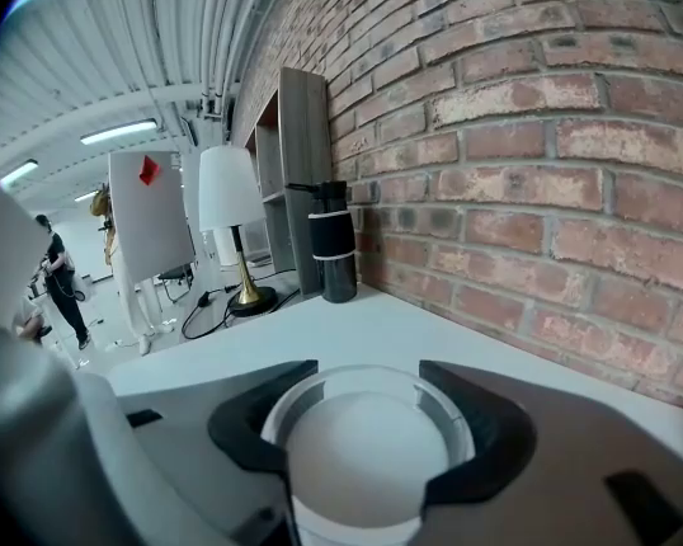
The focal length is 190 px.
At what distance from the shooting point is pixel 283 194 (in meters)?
0.465

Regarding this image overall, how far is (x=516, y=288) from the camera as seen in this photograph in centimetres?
19.8

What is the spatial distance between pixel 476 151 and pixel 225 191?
449mm

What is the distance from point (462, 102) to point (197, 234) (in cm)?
173.4

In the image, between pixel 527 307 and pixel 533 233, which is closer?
pixel 533 233

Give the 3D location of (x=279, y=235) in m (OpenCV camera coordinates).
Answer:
(-0.230, -0.138, 0.698)

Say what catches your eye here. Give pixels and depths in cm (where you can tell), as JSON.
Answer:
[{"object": "white cup", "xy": [368, 461]}, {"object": "black cylinder", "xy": [331, 257], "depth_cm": 37.6}]

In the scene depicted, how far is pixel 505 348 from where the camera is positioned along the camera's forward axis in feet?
0.702

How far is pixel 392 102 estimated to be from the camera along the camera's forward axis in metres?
0.274

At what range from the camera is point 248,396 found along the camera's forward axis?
70 millimetres

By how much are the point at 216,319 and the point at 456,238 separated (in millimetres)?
543

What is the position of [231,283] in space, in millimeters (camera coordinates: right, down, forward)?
(-400, 39, 660)

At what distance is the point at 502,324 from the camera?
0.224 metres

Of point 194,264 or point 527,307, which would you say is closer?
point 527,307

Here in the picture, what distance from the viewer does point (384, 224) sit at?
1.266ft

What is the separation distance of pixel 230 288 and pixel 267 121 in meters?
0.568

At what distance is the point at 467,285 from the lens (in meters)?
0.261

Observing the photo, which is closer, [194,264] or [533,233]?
[533,233]
